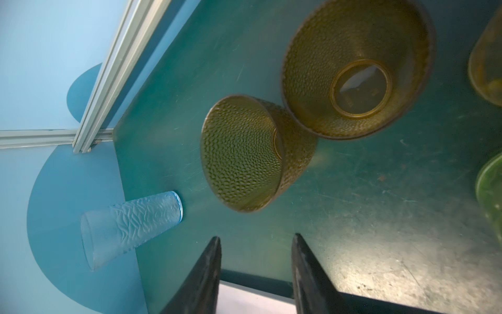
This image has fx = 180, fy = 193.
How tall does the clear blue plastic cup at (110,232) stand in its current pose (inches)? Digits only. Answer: 5.5
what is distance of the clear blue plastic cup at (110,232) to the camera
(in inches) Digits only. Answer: 10.4
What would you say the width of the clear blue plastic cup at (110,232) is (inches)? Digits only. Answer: 2.9
